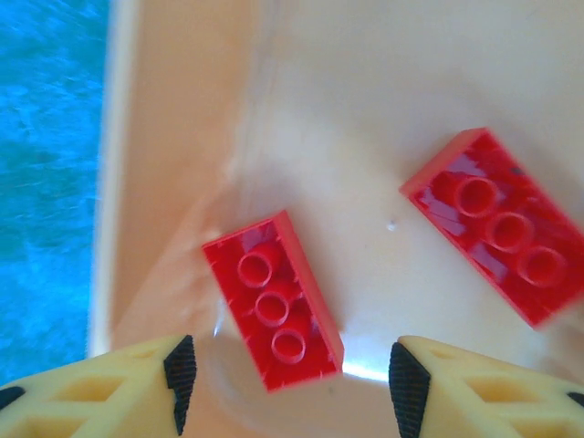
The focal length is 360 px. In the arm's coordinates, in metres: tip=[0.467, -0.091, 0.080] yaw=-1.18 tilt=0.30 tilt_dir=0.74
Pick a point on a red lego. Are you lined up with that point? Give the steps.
Red lego: at (473, 191)
Going straight down, the gripper lands at: (304, 296)
Gap right in the picture ≈ 0.055 m
Gap up in the picture ≈ 0.038 m
Picture right, in the arm's axes = (cos(yaw), sin(yaw)) = (cos(-1.18), sin(-1.18)) = (0.381, -0.925)
Picture up, in the arm's axes = (-sin(yaw), cos(yaw)) = (0.925, 0.381)
Move = gap right · picture right + gap up · picture up = 0.055 · (0.381, -0.925) + 0.038 · (0.925, 0.381) = (0.056, -0.036) m
New position = tip + move = (0.467, -0.091) + (0.056, -0.036) = (0.523, -0.127) m
Distance to move = √(0.056² + (-0.036)²) = 0.067 m
Lined up (within 0.02 m)? 0.067 ≥ 0.02, so no
